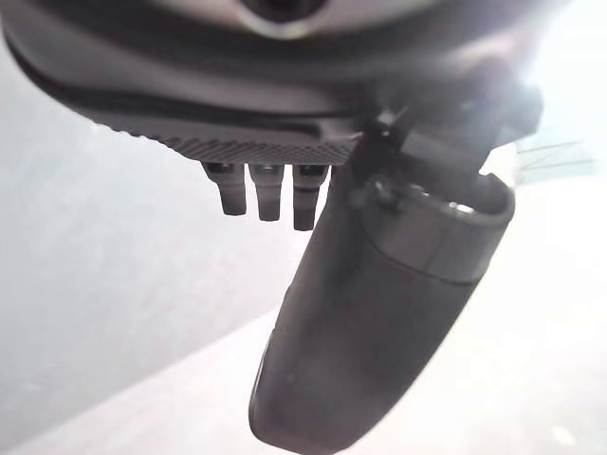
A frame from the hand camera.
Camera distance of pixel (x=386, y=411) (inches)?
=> Around 2.9 inches.
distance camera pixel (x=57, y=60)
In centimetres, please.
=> Pixel (x=57, y=60) sits about 4.2 centimetres away.
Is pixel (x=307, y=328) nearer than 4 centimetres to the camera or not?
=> no
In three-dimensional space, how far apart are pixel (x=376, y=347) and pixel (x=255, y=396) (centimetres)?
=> Just about 6.8 centimetres.
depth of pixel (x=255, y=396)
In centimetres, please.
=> 11.1 centimetres.
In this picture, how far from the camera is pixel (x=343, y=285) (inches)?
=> 2.5 inches or so.
